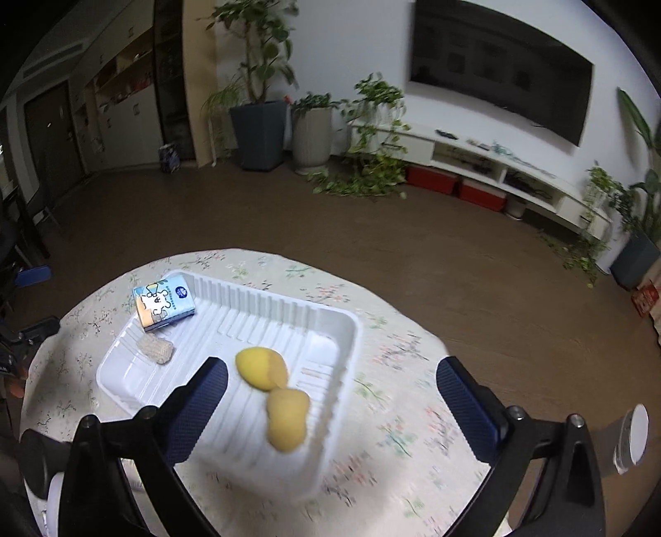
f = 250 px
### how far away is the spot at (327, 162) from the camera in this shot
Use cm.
173.2 centimetres

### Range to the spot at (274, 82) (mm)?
1387 millimetres

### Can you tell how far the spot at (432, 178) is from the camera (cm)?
150.3 centimetres

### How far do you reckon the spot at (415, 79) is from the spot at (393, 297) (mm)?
1454 millimetres

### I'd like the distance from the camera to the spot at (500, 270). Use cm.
107.0 centimetres

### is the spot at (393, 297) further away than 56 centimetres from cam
yes

